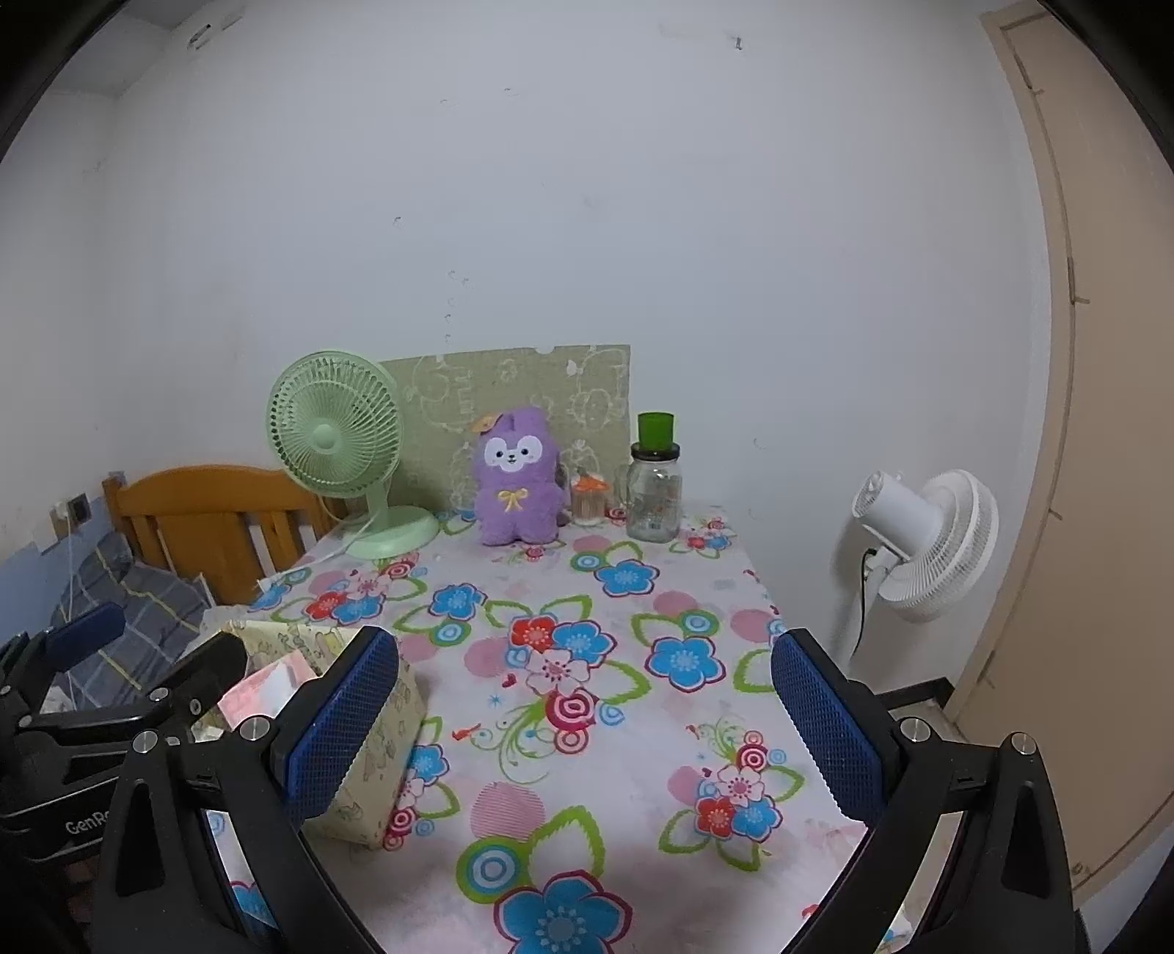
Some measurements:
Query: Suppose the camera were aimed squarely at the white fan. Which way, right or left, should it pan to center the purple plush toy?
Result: left
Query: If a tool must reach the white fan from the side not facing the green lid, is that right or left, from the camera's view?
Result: right
